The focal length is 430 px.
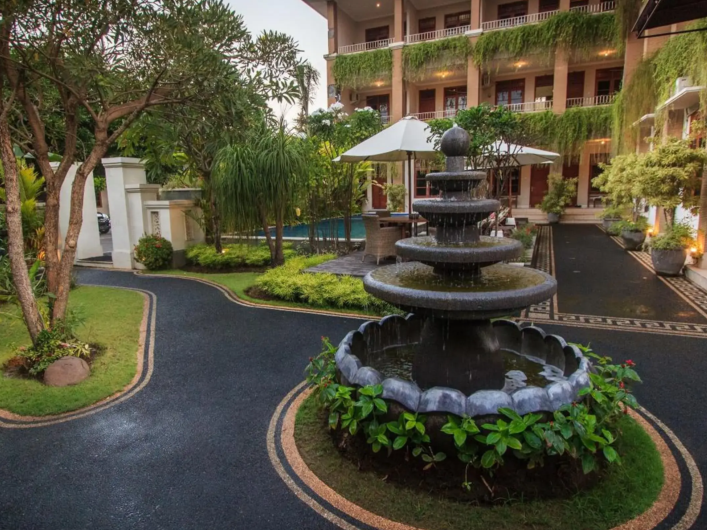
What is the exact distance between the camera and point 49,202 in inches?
183

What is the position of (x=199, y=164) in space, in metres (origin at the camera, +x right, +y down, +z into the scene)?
(-3.92, -2.55, 10.67)

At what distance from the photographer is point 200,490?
115 inches

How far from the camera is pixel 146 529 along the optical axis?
8.50 feet

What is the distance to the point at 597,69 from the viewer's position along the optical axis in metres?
21.7

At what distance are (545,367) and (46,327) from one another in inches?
218

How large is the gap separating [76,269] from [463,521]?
37.6 feet

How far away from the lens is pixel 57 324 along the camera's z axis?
4833mm

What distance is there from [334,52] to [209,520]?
25.3 metres

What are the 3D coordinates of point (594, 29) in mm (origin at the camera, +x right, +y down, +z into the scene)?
(10440, -10289, 19143)

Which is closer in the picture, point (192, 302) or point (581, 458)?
point (581, 458)

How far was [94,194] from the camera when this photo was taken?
12090 millimetres

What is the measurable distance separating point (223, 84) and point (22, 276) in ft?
9.87

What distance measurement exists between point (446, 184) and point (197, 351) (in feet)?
12.4

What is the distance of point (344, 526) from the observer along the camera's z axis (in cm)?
266

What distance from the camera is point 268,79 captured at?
17.4 ft

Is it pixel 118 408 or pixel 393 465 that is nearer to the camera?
pixel 393 465

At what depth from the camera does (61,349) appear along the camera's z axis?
4.68 metres

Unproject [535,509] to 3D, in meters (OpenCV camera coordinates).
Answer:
(1.12, 1.52, 2.80)

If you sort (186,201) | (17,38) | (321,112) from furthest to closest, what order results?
(321,112)
(186,201)
(17,38)

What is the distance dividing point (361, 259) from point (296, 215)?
2754 mm

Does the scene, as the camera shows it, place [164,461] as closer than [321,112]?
Yes

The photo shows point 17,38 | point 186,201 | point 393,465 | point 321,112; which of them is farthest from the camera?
point 321,112
